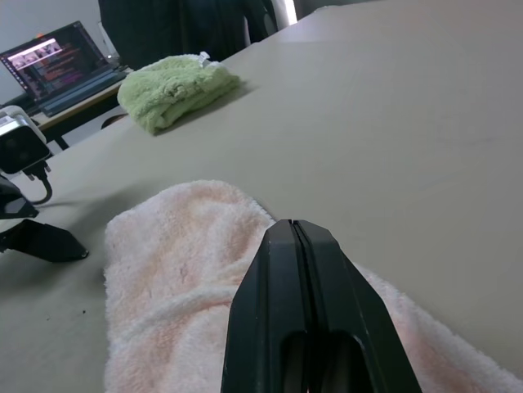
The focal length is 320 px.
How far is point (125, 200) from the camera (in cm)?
31.2
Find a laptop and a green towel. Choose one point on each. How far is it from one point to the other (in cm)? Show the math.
Laptop: at (61, 70), depth ≈ 118.6 cm
Green towel: at (176, 91), depth ≈ 40.8 cm
Difference across the image ≈ 71.8 cm
Depth difference = 118.6 − 40.8 = 77.8 cm
Total distance = √(difference across the image² + depth difference²) = √(71.8² + 77.8²) = 105.9 cm
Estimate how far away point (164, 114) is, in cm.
42.5
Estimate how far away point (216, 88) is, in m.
0.44
